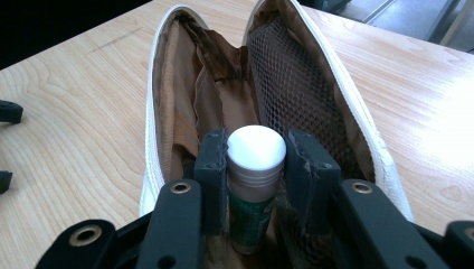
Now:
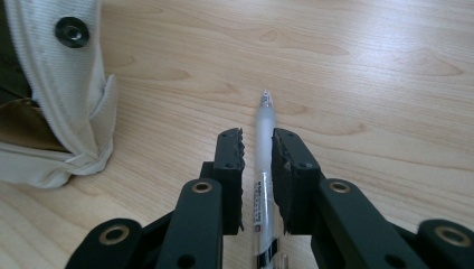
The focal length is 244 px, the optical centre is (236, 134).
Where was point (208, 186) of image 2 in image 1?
on the gripper
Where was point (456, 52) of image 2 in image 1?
out of view
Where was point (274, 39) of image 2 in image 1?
[459, 199]
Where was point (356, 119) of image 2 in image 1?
out of view
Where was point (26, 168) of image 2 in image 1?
out of view
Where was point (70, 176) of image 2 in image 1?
out of view
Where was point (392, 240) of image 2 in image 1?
on the gripper
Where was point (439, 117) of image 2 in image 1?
out of view
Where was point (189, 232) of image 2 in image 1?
on the gripper
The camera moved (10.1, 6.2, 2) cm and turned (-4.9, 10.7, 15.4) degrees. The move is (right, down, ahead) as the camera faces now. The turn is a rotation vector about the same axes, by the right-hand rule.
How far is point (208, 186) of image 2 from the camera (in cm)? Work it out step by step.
Same point in image 1: it moves with the camera, so can't triangulate
Estimated depth ≈ 6.9 cm
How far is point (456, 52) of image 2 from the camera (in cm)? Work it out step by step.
Same point in image 1: out of view, so can't triangulate
Estimated depth ≈ 15.8 cm
